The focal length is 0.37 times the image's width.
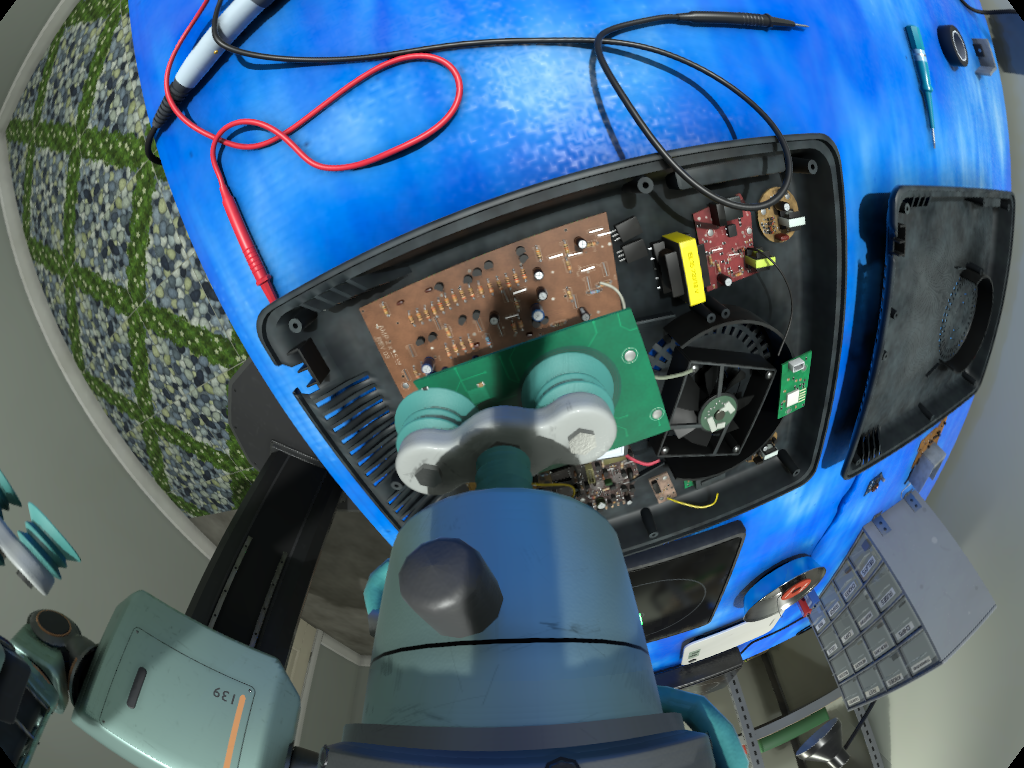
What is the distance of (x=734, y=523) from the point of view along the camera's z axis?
13.20 inches

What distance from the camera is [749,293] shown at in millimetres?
205

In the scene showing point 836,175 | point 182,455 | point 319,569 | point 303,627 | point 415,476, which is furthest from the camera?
point 303,627

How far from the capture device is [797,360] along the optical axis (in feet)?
0.638

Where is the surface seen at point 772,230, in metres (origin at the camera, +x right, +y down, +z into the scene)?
(0.159, -0.093, 0.179)

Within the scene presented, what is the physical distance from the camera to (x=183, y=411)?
1.119m

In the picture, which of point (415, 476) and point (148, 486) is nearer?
point (415, 476)

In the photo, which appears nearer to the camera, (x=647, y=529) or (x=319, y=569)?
(x=647, y=529)

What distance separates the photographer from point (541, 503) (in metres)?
0.064

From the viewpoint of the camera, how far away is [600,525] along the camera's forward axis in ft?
0.220

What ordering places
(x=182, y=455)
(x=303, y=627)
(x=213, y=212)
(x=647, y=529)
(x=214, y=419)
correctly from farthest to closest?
(x=303, y=627), (x=182, y=455), (x=214, y=419), (x=647, y=529), (x=213, y=212)

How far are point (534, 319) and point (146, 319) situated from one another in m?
1.547

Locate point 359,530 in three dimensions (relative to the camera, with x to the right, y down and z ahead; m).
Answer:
(-0.658, 0.632, 1.458)

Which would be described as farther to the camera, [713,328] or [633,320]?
[713,328]

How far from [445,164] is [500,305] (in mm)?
83

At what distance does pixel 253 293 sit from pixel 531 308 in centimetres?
17.8

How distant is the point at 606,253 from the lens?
0.623 ft

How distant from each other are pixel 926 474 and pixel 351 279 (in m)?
0.766

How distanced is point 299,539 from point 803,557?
966 millimetres

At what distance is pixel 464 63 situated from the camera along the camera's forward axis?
0.471 ft

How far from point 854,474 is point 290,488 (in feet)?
3.485

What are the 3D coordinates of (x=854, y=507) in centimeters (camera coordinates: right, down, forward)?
(50.3, 18.1, 37.2)

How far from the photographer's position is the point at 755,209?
0.134 m
